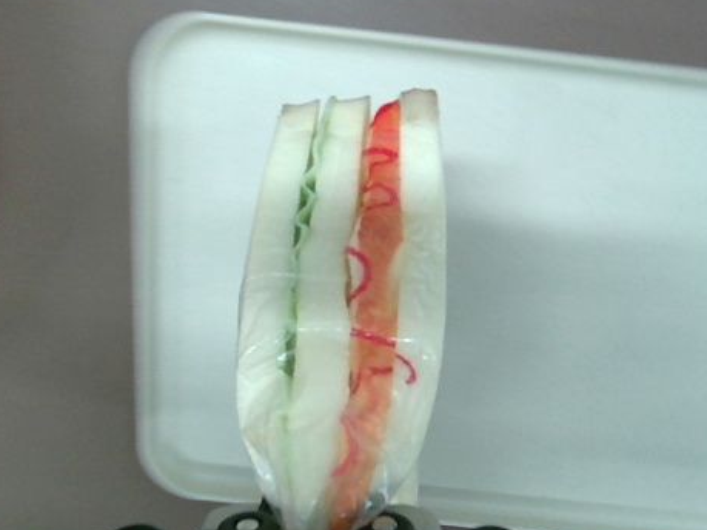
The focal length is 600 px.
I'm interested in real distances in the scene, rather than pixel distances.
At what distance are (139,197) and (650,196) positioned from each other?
0.864 feet

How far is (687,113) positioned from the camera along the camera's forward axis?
0.29m

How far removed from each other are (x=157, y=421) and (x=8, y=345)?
0.09 metres

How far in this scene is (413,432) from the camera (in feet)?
0.39

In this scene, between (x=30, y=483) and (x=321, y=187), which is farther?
(x=30, y=483)

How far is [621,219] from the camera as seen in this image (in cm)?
30.3

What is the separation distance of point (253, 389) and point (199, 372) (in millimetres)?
232

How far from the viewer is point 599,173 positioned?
29.8cm

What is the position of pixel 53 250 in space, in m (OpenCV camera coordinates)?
(-0.162, -0.008, 0.328)

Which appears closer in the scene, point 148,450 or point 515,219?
point 515,219

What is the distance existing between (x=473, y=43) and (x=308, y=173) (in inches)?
7.04

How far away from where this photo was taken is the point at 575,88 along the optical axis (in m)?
0.29

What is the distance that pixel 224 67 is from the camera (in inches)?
11.68

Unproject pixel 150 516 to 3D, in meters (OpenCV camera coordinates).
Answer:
(-0.127, 0.158, 0.372)

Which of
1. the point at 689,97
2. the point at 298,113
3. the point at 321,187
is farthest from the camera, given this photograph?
the point at 689,97

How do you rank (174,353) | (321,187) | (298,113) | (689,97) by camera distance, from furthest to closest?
(174,353), (689,97), (298,113), (321,187)

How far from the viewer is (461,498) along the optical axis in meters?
0.35

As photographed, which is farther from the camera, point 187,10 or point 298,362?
point 187,10

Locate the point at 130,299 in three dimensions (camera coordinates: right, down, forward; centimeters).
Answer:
(-12.3, 1.9, 33.4)

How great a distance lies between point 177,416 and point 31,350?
3.57 inches

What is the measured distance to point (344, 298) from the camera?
0.12 meters

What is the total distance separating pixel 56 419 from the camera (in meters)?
0.36

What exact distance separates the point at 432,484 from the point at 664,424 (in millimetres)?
139
